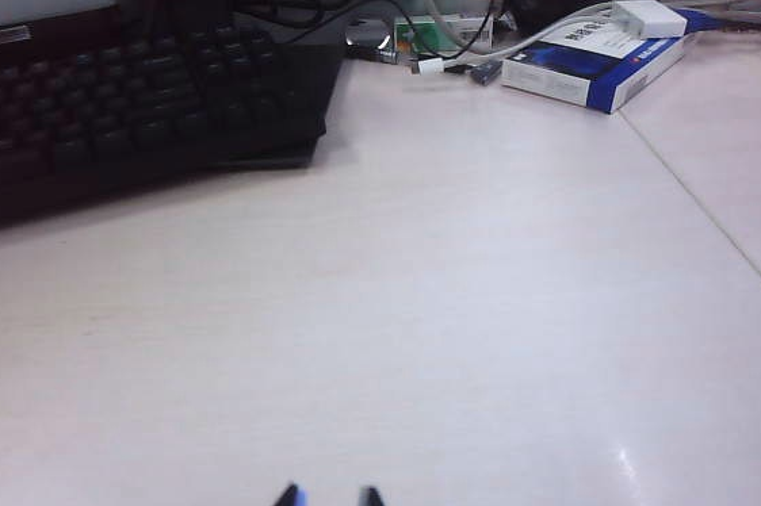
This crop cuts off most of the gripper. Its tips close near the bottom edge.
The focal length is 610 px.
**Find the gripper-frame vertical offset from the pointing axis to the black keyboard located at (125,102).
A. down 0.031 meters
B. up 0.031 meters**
A

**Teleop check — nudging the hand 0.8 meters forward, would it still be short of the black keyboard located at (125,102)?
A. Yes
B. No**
B

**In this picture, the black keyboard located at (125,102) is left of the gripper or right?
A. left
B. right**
A

